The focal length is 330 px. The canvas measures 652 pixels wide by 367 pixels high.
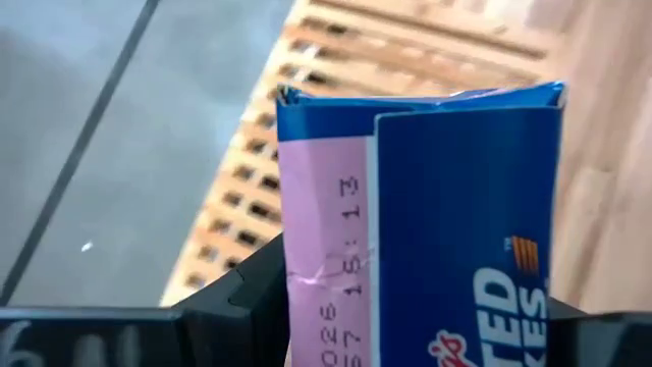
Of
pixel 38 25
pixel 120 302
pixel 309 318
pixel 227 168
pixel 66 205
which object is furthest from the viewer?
pixel 38 25

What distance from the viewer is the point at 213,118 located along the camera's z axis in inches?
57.76

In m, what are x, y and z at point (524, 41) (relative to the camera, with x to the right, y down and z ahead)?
(0.171, -0.127, 0.285)

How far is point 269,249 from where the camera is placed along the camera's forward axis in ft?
0.278

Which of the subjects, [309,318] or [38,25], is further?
[38,25]

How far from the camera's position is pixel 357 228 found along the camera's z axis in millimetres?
57

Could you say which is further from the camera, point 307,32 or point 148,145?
point 148,145

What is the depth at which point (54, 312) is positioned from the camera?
0.112 feet

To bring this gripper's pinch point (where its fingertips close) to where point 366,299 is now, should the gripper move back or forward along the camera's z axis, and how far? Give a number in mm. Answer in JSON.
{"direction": "back", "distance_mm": 52}

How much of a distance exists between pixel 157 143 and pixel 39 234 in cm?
70.8

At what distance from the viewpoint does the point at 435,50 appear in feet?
0.973

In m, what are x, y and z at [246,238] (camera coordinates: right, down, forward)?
(-0.074, 0.047, 0.298)

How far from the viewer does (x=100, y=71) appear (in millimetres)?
1643

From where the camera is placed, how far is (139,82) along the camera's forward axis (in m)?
1.585

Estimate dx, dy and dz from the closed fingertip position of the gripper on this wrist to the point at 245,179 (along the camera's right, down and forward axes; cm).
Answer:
(-8.7, -2.5, 19.6)

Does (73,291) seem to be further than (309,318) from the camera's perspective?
Yes

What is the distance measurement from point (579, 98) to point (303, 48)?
14.70 inches

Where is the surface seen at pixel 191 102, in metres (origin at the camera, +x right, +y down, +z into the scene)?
(-0.629, -0.384, 1.507)

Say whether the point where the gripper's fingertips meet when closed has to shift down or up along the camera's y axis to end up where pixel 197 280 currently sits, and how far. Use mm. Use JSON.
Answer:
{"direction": "down", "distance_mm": 66}

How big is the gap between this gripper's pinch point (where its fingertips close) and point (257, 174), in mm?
211

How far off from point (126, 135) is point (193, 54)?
491 millimetres

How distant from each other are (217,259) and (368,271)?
0.873ft

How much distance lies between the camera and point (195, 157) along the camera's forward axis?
1442mm

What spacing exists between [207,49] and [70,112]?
767 mm

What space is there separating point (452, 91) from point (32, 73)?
224.7cm

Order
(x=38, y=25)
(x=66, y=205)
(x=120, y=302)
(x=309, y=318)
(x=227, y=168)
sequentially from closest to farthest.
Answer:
1. (x=309, y=318)
2. (x=227, y=168)
3. (x=120, y=302)
4. (x=66, y=205)
5. (x=38, y=25)

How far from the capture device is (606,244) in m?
0.396
